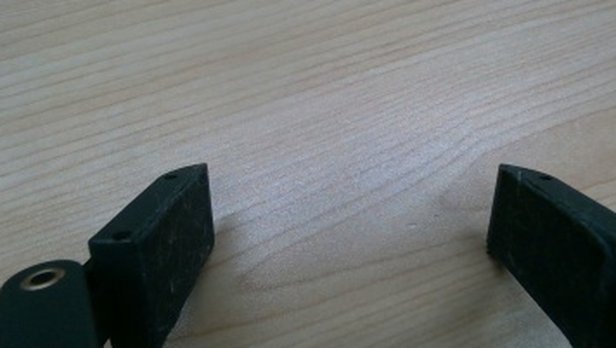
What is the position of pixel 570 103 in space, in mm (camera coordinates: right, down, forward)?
(90, -24, 127)

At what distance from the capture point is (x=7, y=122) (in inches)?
4.98

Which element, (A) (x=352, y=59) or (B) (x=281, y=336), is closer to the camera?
(B) (x=281, y=336)

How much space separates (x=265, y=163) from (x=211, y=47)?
0.179 feet

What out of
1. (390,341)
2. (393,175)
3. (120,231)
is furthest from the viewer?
(393,175)

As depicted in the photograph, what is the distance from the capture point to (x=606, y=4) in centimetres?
14.9

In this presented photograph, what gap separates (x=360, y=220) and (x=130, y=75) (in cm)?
9.6

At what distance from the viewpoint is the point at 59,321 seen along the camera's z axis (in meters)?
0.052

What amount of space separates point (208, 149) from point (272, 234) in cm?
3.5

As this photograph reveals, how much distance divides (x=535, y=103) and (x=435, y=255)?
6.8 cm

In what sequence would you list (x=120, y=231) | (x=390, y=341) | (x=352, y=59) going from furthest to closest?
(x=352, y=59), (x=390, y=341), (x=120, y=231)

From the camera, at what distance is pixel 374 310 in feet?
0.322

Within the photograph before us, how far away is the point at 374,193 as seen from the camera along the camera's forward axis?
11.3 cm

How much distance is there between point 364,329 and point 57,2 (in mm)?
170

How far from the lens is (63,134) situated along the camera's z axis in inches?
4.87

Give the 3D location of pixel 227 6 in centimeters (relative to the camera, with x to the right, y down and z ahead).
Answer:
(-3.3, -6.8, 15.1)

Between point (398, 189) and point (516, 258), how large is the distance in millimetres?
38

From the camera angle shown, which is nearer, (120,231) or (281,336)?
(120,231)

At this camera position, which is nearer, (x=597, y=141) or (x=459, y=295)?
(x=459, y=295)

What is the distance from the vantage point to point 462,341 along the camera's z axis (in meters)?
0.094

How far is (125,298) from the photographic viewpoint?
0.211ft

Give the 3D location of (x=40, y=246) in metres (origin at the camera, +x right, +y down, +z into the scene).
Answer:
(-0.076, 0.021, 0.107)

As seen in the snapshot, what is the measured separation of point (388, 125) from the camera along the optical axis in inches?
4.87
